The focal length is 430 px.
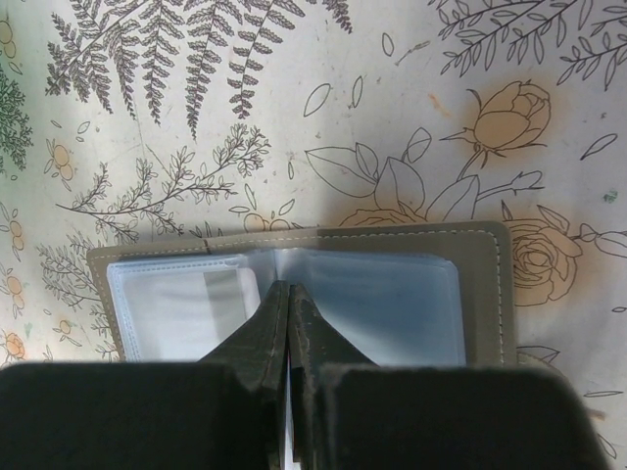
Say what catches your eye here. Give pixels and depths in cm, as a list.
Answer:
- card holder (381, 305): 14.1 cm

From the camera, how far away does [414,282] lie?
13.5 cm

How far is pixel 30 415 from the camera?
0.098 ft

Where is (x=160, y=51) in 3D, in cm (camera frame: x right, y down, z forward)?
(-5.6, -6.7, 15.2)

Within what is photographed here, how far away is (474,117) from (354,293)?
65 millimetres

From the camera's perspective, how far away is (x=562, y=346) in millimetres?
123

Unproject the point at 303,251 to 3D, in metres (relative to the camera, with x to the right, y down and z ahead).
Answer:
(-0.004, 0.006, 0.148)

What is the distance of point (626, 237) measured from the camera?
111 mm

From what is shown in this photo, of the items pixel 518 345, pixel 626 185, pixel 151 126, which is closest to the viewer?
pixel 626 185

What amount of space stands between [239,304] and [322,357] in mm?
84

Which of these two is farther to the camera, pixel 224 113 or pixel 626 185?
pixel 224 113

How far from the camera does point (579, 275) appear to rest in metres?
0.117

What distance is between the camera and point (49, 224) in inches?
8.00

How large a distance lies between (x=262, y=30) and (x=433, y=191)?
2.93 inches

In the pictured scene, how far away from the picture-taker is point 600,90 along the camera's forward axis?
10.5 centimetres

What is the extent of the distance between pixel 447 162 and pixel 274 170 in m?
0.056

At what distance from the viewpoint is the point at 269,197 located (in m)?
0.149

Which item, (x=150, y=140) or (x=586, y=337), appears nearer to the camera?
(x=586, y=337)
